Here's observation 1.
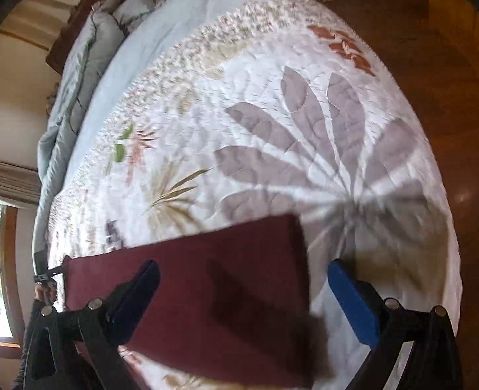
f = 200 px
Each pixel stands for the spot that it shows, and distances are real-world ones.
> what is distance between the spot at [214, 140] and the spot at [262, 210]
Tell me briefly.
Around 79 millimetres.
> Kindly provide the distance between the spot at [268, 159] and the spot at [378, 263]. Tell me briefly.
~101 millimetres
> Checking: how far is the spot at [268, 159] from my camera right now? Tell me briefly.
Close to 144 millimetres.
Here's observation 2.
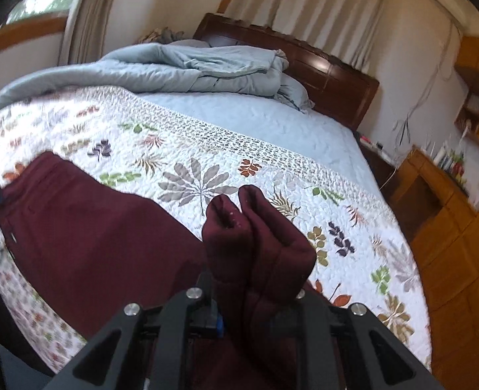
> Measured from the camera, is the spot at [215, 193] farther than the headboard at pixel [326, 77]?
no
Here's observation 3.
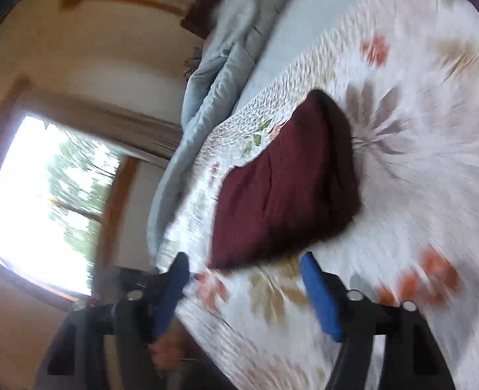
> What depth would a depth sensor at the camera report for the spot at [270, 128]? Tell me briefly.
Depth: 511 millimetres.
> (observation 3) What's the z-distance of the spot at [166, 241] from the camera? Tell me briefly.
About 1034 millimetres.
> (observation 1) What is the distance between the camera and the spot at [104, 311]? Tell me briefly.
Estimated at 60 millimetres.
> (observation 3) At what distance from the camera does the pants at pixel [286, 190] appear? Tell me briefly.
It's 264 millimetres away.
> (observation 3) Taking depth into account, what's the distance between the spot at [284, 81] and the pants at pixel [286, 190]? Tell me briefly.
That's roughly 426 millimetres.
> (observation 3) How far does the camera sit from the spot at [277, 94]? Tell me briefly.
547 millimetres.
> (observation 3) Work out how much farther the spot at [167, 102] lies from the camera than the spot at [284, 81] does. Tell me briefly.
by 1206 millimetres
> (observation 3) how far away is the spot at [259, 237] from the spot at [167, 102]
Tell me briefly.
Around 1867 millimetres.
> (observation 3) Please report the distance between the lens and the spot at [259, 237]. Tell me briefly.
Roughly 295 millimetres.
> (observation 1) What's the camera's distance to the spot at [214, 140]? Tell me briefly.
176 millimetres from the camera.
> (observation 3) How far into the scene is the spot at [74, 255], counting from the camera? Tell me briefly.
Roughly 1245 millimetres from the viewpoint.
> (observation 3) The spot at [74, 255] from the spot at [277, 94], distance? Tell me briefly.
About 1850 millimetres.
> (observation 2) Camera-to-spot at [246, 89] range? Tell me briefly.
It's 1140 millimetres away.
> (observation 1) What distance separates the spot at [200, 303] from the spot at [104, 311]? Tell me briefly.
It's about 100 millimetres.
